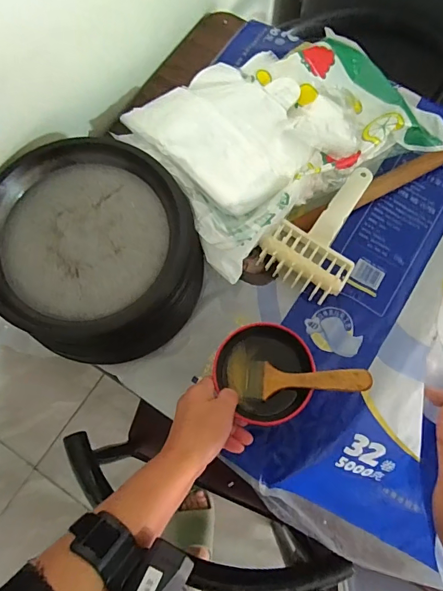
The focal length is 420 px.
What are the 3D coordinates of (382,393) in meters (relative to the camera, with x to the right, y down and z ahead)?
(0.202, 0.124, 0.523)

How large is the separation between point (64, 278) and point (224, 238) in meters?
0.192

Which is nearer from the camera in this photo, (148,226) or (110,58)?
(148,226)

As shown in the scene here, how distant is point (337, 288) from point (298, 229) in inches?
3.69

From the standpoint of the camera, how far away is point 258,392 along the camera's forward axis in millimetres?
500

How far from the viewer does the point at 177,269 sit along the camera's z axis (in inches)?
19.12

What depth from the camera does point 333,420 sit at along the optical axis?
20.73 inches

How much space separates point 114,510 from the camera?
0.348m

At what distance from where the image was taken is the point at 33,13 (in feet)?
1.474

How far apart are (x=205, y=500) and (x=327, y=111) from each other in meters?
1.052

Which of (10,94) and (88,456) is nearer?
(10,94)

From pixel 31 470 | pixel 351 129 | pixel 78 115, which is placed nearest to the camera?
pixel 351 129

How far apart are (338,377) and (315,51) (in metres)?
0.465

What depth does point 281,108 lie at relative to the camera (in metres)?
0.577

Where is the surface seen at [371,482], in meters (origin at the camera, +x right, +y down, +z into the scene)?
(0.166, 0.207, 0.459)

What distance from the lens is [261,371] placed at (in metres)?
0.503

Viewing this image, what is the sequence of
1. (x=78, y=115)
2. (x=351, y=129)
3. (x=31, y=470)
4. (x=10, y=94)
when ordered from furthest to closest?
(x=31, y=470) → (x=78, y=115) → (x=351, y=129) → (x=10, y=94)

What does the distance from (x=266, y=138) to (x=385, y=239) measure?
22.0 centimetres

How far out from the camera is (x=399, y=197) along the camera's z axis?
615 millimetres

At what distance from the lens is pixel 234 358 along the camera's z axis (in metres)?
0.513

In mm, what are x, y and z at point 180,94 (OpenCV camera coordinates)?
(-57, -280, 590)

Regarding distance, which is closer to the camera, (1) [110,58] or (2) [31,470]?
(1) [110,58]

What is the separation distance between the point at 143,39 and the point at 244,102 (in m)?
0.189
